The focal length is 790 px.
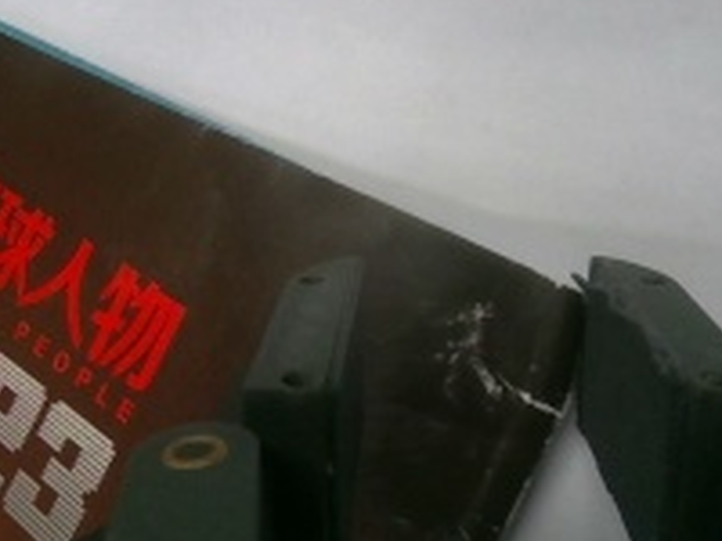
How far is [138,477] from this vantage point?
6.8 cm

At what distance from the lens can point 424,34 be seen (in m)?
0.14

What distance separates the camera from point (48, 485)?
0.468ft

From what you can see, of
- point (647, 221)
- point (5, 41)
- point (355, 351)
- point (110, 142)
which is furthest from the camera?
point (5, 41)

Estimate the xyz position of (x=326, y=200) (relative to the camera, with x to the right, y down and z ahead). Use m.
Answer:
(-0.005, -0.012, 0.132)

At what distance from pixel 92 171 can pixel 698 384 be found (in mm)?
126

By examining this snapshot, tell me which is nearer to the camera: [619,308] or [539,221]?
[619,308]

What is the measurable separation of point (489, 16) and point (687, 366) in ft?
0.27

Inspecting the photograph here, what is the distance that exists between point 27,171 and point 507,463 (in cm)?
11.6

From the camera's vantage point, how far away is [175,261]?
0.14 meters

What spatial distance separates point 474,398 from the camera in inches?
4.46

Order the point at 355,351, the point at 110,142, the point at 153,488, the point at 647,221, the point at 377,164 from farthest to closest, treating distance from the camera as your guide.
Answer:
the point at 110,142
the point at 377,164
the point at 647,221
the point at 355,351
the point at 153,488

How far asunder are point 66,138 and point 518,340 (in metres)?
0.10

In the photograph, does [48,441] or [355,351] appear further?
[48,441]

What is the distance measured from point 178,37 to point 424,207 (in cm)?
7.0

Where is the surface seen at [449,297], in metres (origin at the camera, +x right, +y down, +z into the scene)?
(0.014, 0.004, 0.119)

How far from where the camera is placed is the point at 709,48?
115mm

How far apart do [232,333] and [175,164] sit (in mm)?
38

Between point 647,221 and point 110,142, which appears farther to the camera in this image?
point 110,142

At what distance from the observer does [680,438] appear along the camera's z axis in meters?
0.07

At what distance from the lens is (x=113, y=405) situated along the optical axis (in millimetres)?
141

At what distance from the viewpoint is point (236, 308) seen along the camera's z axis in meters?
0.14

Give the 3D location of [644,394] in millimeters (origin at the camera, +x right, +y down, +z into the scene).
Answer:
(28, 12, 74)
